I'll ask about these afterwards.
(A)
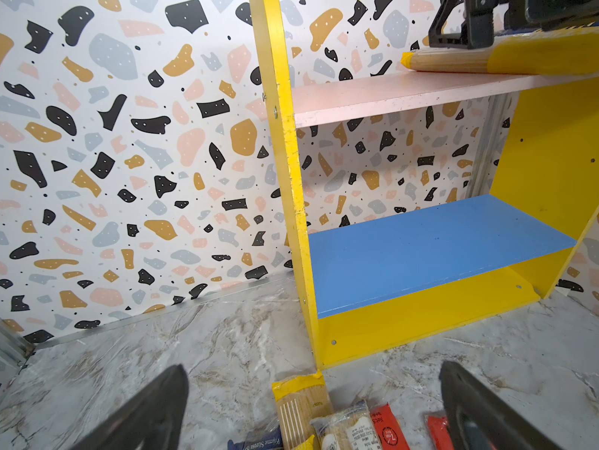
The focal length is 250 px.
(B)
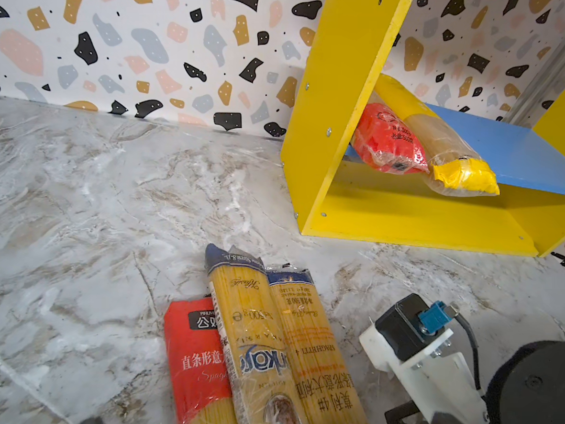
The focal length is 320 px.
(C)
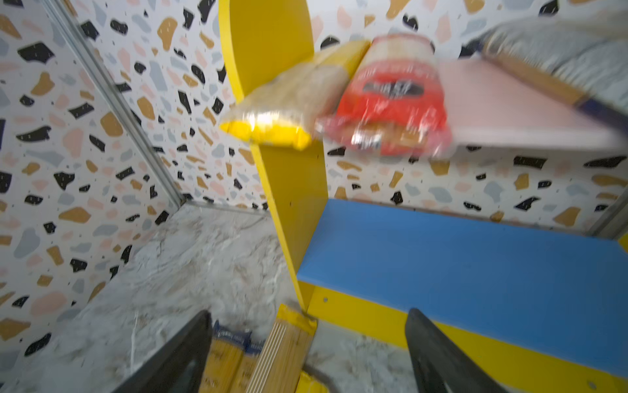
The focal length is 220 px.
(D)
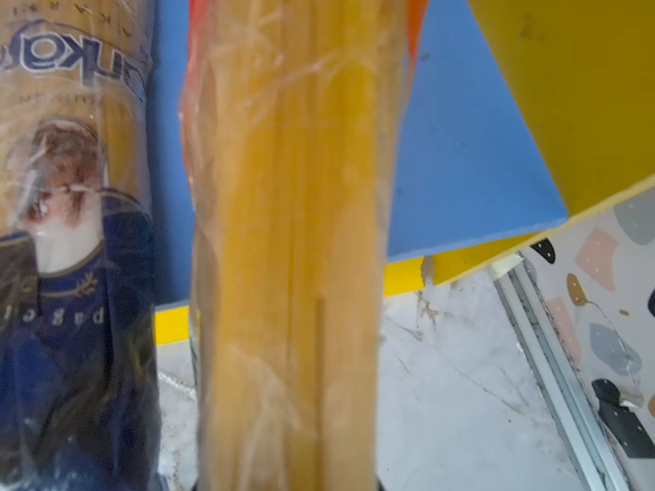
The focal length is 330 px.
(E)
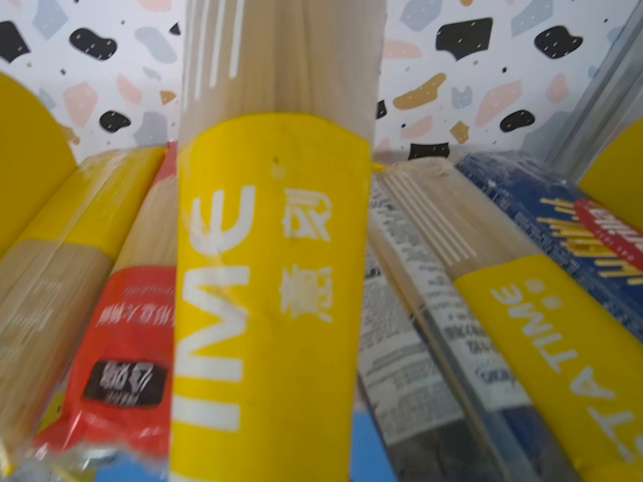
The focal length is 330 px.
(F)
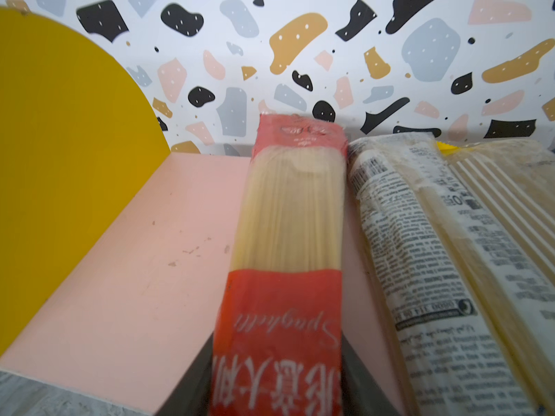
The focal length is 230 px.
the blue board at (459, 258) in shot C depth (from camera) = 0.37m
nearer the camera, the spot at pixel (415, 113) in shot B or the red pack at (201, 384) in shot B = The red pack at (201, 384) in shot B
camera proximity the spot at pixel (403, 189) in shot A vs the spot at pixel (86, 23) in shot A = The spot at pixel (86, 23) in shot A
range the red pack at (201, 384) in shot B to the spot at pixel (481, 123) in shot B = 0.63m
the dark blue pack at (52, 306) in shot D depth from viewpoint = 0.09m
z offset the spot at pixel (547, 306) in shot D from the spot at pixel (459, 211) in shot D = 0.19m
